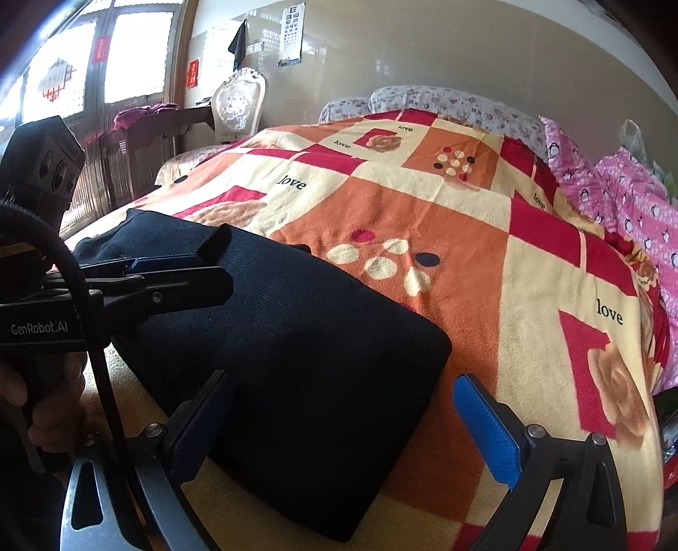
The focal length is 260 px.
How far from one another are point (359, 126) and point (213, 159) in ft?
1.87

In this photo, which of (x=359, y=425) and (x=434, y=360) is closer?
(x=359, y=425)

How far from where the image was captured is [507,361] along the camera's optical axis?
161 millimetres

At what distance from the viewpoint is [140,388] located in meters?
0.12

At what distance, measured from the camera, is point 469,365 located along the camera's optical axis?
0.517 feet

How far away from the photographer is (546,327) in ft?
0.64

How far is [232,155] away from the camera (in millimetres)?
475

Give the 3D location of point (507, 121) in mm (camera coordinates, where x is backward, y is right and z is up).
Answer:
(-680, 647, 700)

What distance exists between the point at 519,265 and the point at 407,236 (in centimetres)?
14.9

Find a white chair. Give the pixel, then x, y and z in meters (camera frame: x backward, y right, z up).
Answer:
(237, 106), at (-1.232, -0.660, 1.245)

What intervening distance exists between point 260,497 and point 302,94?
1.81 m

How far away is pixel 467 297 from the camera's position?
217 millimetres

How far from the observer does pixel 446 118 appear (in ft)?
2.50

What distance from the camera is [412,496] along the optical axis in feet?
0.31

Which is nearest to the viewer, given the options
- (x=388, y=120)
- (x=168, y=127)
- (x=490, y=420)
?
(x=490, y=420)

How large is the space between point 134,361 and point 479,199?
1.410 feet

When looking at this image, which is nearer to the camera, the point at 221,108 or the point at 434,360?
the point at 434,360

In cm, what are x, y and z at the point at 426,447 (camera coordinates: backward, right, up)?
(-11.4, 4.4, -7.5)
